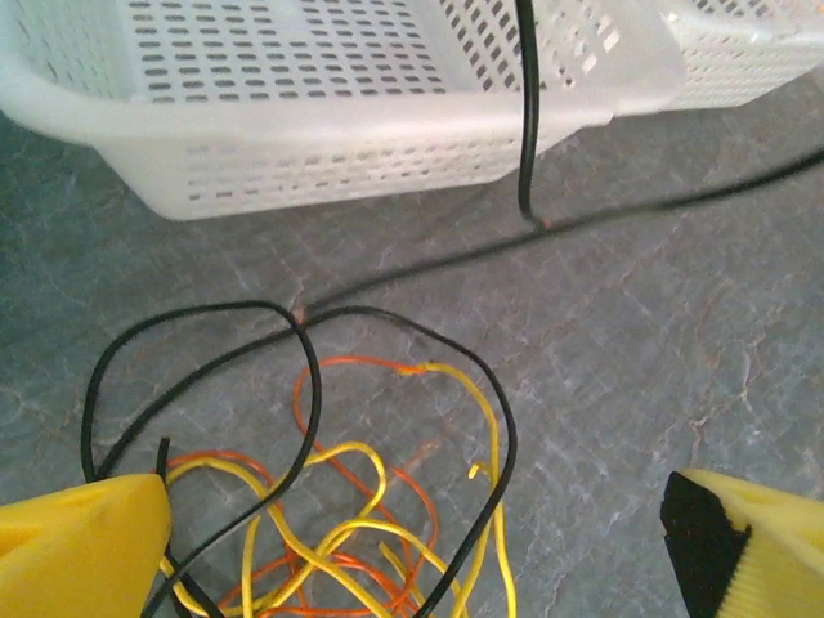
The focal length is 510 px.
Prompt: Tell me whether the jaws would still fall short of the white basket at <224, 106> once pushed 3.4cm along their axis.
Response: yes

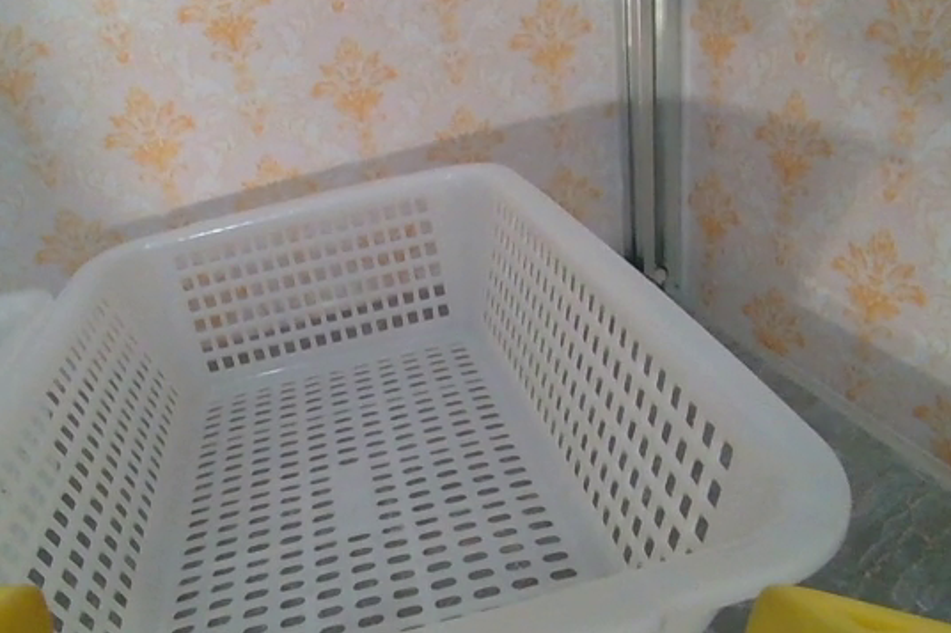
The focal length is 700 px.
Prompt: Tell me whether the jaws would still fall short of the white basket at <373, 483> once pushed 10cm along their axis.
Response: yes

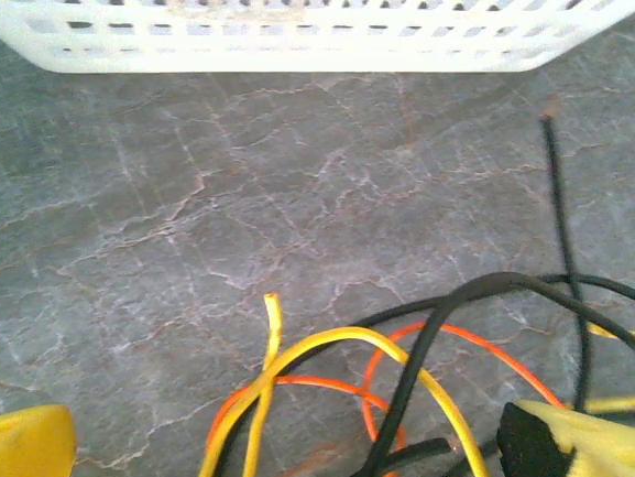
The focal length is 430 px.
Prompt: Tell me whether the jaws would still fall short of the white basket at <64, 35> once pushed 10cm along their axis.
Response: no

